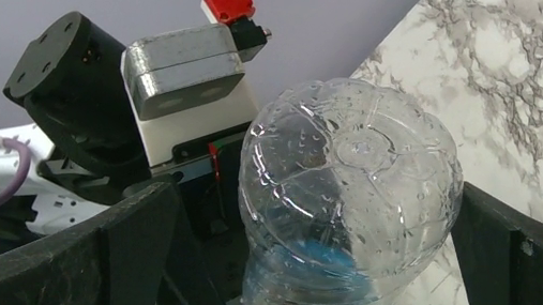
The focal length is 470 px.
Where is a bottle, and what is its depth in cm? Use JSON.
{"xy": [350, 179], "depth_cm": 12.2}
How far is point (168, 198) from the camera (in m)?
0.142
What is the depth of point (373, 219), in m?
0.119
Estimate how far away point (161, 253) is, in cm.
13.5
